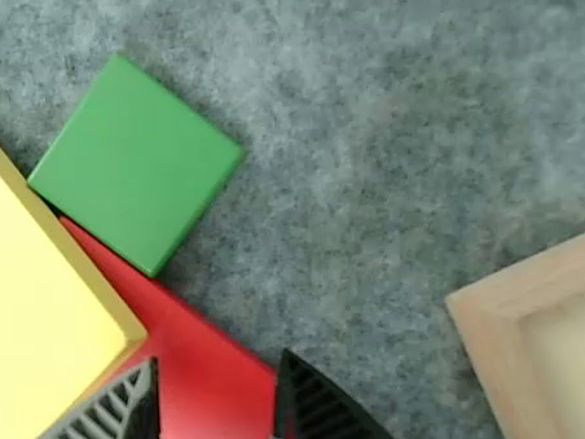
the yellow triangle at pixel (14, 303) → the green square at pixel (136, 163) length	4.1 cm.
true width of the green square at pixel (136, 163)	3.6 cm.
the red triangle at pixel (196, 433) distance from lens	13.3 cm.
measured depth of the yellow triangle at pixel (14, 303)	12.9 cm.
